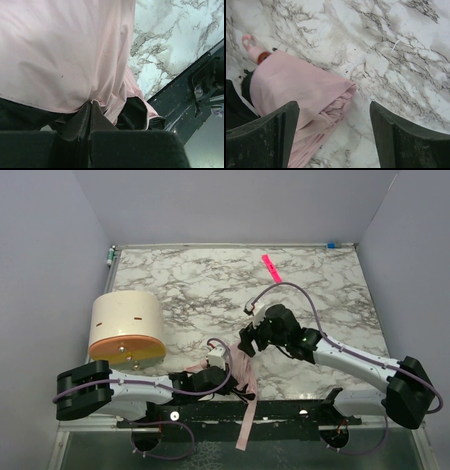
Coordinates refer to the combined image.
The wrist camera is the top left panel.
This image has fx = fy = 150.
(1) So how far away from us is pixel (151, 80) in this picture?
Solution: 9.4 in
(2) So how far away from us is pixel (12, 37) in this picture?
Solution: 2.7 in
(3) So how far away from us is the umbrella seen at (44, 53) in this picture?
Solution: 3.1 in
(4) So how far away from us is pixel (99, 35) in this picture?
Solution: 4.2 in
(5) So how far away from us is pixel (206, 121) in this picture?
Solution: 13.7 in
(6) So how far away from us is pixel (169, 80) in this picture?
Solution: 10.5 in
